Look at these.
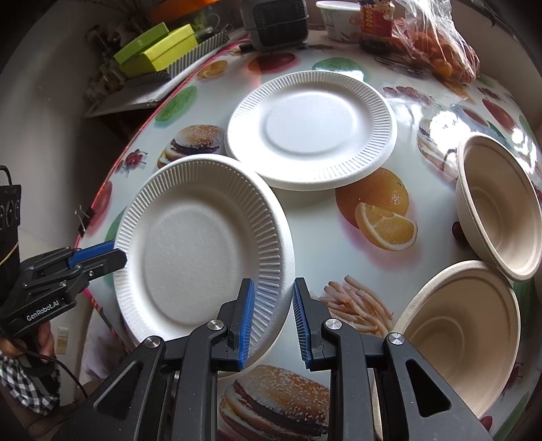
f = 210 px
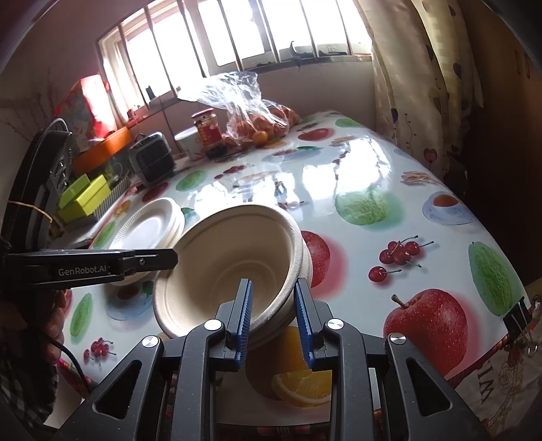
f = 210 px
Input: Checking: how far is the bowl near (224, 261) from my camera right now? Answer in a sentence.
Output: The camera sees the bowl near (224, 261) at a depth of 0.198 m.
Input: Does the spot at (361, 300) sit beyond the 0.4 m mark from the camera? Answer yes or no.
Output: No.
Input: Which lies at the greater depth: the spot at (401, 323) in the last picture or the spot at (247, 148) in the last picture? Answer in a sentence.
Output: Given the spot at (401, 323) in the last picture and the spot at (247, 148) in the last picture, the farther one from the lens is the spot at (247, 148) in the last picture.
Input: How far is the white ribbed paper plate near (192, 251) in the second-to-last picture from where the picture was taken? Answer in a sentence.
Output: The distance from the camera to the white ribbed paper plate near (192, 251) in the second-to-last picture is 0.152 m.
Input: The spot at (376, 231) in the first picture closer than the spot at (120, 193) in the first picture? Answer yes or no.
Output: Yes.
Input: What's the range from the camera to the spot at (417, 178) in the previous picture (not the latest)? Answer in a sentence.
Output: Looking through the camera, the spot at (417, 178) in the previous picture (not the latest) is about 0.152 m away.
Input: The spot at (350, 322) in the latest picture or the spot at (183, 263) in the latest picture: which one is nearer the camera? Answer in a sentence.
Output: Depth-wise, of the spot at (350, 322) in the latest picture and the spot at (183, 263) in the latest picture, the nearer is the spot at (350, 322) in the latest picture.
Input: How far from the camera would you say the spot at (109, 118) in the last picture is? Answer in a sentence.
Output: The spot at (109, 118) in the last picture appears at a camera distance of 0.596 m.
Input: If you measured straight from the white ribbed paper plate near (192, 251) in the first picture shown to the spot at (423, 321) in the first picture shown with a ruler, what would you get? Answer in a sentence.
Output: Going straight from the white ribbed paper plate near (192, 251) in the first picture shown to the spot at (423, 321) in the first picture shown covers 0.178 m.
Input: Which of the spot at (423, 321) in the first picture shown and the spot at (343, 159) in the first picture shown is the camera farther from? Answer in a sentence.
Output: Measured from the camera, the farther of the spot at (423, 321) in the first picture shown and the spot at (343, 159) in the first picture shown is the spot at (343, 159) in the first picture shown.
